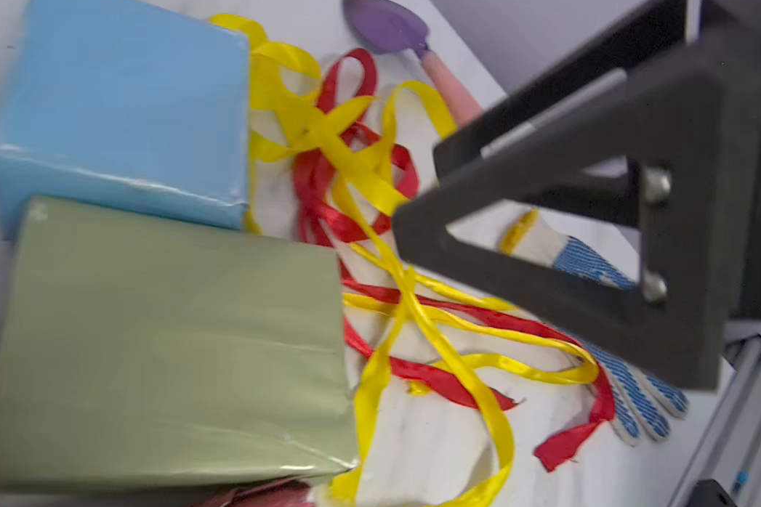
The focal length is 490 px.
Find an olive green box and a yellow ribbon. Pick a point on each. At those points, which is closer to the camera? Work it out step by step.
Olive green box: at (170, 372), depth: about 24.0 cm
Yellow ribbon: at (311, 131), depth: about 40.1 cm
Compare the depths: 24.0 < 40.1
Closer: olive green box
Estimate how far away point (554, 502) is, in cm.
36.9
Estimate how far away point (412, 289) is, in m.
0.38
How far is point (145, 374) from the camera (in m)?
0.24
